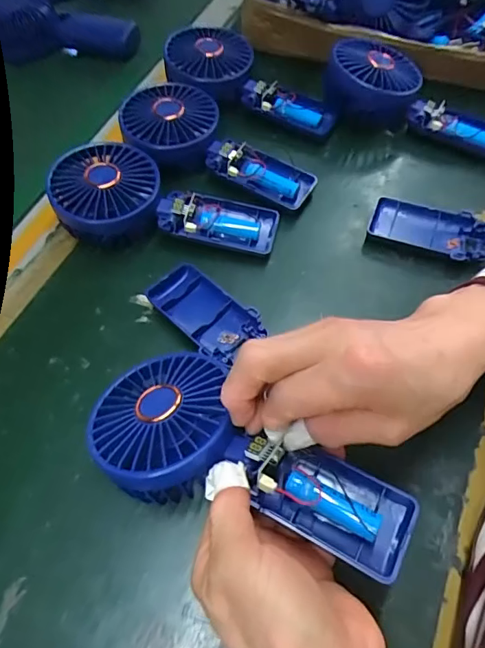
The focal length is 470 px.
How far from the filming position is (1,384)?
0.329 meters

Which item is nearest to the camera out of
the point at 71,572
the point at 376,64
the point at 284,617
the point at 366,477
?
the point at 284,617

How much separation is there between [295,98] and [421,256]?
21.0 cm

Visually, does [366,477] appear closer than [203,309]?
Yes

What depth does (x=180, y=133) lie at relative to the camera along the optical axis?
41.4 cm

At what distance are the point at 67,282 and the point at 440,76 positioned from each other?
42.0 cm

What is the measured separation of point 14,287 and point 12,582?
0.682 ft

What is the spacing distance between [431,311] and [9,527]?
0.901 feet

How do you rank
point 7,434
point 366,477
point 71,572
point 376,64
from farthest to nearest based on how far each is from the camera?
point 376,64 → point 7,434 → point 71,572 → point 366,477

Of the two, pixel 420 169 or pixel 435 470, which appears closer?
pixel 435 470

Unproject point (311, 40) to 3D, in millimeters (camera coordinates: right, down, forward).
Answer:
(73, -298, 497)

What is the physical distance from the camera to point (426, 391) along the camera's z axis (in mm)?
213

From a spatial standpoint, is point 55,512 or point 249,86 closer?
point 55,512

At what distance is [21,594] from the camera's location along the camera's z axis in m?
0.266

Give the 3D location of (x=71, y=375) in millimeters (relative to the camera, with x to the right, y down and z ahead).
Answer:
(-121, 36, 332)

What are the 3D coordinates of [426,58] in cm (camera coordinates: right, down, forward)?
(18.2, -26.1, 46.5)

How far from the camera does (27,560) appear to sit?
27.5cm

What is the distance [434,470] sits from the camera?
11.67 inches

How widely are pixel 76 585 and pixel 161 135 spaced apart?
347 millimetres

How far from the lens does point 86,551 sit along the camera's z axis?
276 millimetres

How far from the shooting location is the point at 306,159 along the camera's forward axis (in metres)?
0.453

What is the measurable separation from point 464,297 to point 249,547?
17.0 cm

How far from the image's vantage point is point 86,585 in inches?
10.52
